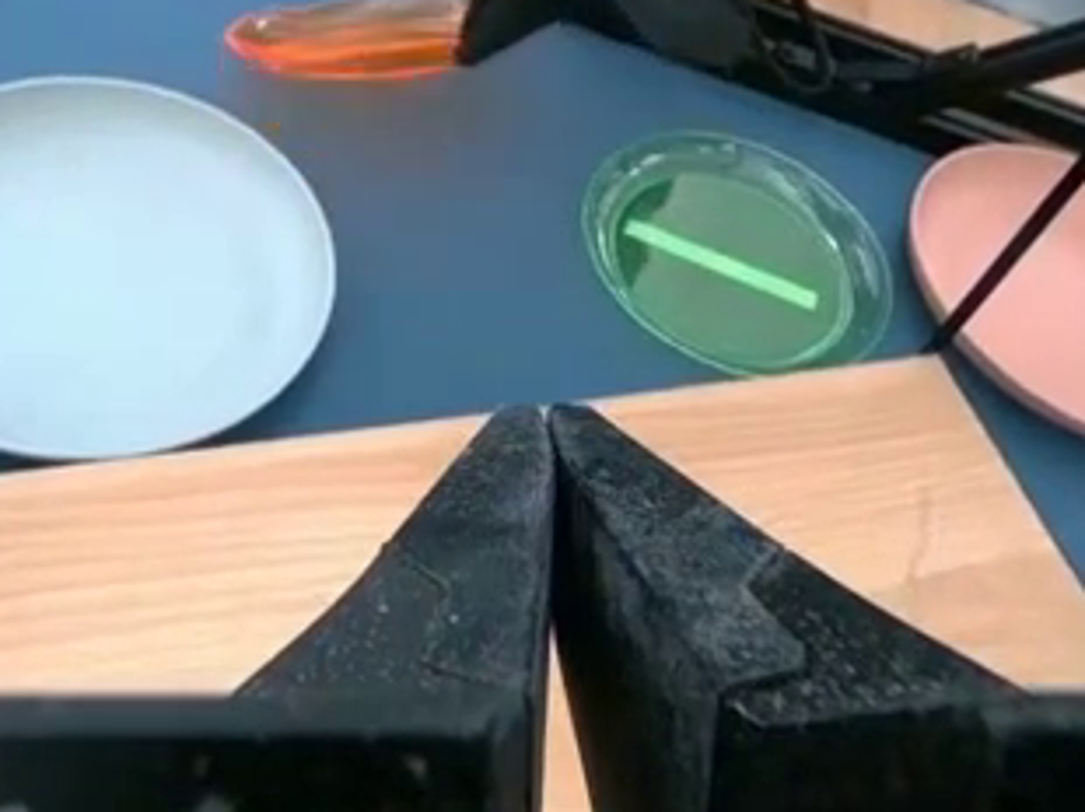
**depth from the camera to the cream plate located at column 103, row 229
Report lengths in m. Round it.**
Estimated at 0.48 m.

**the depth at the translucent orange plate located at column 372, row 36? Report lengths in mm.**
Roughly 604 mm.

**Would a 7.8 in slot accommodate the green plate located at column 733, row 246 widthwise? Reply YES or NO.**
YES

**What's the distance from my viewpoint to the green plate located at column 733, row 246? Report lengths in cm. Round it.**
Estimated at 57 cm.

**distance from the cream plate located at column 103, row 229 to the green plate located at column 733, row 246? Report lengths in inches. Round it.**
Best guess: 12 in.

